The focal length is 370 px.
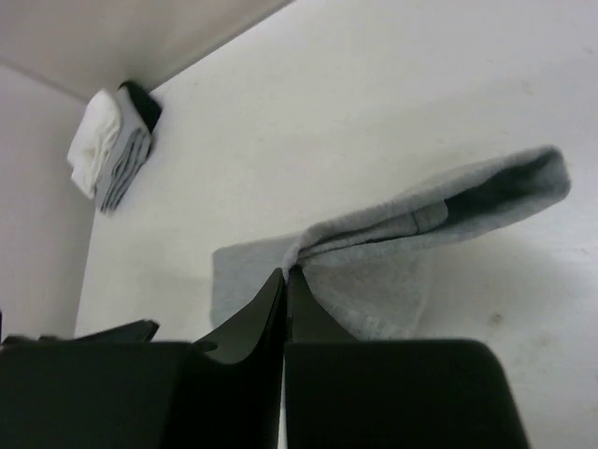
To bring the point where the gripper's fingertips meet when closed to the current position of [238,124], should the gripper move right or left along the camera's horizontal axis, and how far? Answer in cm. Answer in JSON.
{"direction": "left", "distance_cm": 8.2}

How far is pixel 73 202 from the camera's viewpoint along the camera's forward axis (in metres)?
0.784

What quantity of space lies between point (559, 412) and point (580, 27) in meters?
0.285

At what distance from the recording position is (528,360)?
0.842 feet

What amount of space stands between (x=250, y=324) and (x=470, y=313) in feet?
0.813

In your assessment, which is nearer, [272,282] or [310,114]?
[272,282]

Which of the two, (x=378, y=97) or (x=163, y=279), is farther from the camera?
(x=163, y=279)

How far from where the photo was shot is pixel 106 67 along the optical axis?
72.6 centimetres

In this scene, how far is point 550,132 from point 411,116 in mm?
119

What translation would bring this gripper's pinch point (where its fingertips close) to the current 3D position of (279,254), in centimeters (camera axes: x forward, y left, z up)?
(26.7, 1.8, -1.1)

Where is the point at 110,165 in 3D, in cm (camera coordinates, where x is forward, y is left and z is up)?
(64.5, 33.6, 11.1)

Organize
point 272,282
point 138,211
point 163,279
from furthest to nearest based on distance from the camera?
point 138,211 > point 163,279 > point 272,282

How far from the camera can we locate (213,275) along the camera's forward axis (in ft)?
1.574

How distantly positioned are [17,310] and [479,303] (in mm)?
781

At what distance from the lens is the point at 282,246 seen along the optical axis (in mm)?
416

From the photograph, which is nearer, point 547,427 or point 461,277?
point 547,427

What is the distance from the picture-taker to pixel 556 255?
0.260 meters

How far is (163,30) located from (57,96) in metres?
0.346

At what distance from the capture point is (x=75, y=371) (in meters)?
0.032

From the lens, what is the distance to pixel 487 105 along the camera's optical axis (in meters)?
0.313

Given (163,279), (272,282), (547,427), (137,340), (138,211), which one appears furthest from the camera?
(138,211)

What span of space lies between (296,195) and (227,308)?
0.532 feet

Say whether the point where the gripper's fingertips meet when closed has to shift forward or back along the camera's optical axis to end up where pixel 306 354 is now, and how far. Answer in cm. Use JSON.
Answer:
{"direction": "back", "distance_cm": 11.6}

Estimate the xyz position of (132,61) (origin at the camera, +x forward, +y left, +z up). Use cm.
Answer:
(70.3, 32.6, 32.2)

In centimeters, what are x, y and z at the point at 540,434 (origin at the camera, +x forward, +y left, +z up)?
(24.4, -16.1, -13.9)

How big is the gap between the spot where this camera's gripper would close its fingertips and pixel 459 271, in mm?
201

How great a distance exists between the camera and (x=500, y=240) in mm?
284
